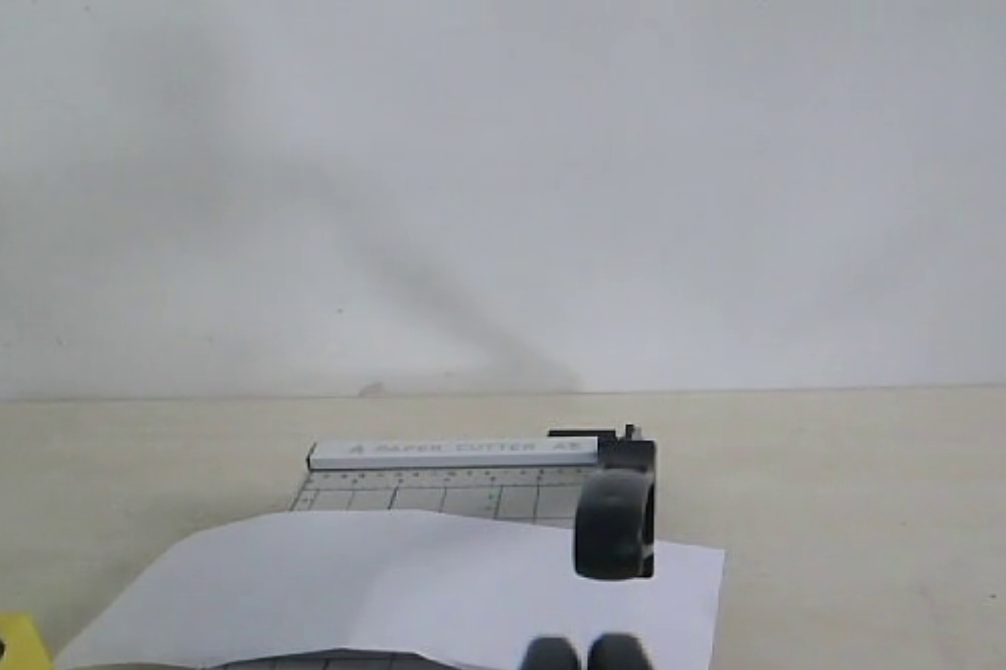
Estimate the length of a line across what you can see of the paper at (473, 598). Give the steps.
True span ≈ 28.0 cm
Edges: (132, 586), (717, 607)
Span in pixels = √((717 − 132)² + (607 − 586)²) = 585 px
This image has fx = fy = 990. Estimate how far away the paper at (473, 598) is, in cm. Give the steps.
Depth = focal length × true span / span in pixels = 990 × 28.0 / 585 = 47.4 cm
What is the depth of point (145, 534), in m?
0.59
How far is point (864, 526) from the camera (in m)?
0.56
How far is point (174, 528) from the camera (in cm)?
59.3
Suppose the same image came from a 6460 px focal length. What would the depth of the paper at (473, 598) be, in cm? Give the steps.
Depth = focal length × true span / span in pixels = 6460 × 28.0 / 585 = 309.2 cm
